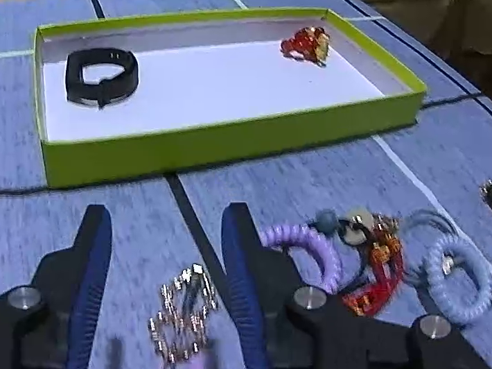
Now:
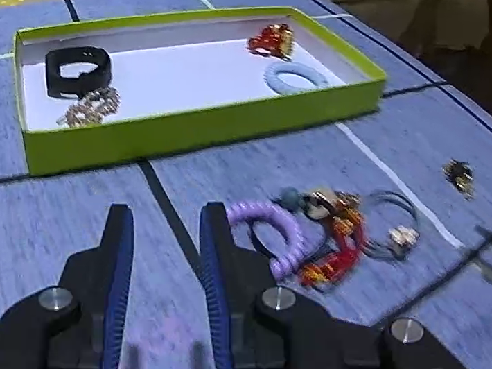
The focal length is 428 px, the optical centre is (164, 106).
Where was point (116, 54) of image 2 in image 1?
[143, 55]
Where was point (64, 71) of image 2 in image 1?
[86, 76]
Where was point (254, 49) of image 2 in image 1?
[288, 53]
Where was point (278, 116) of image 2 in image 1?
[314, 130]
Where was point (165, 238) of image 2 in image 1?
[192, 261]
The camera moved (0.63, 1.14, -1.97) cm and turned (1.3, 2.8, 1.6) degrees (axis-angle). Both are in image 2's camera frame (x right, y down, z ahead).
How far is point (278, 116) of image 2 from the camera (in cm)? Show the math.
In image 1: (314, 130)
Lens distortion: too large to triangulate
Estimated depth ≈ 28.8 cm
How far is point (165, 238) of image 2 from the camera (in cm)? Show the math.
In image 1: (192, 261)
Lens distortion: too large to triangulate
Estimated depth ≈ 21.6 cm
